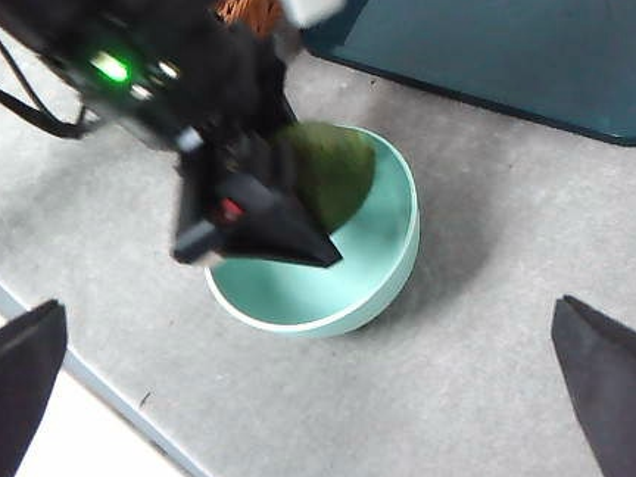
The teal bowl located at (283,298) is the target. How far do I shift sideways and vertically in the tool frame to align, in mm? left 15 millimetres, then down 132 millimetres
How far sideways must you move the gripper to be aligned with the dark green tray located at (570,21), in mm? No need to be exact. right 160 millimetres
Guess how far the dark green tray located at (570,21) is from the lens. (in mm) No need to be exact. 409 millimetres
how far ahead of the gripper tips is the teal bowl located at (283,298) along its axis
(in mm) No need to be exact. 211 millimetres
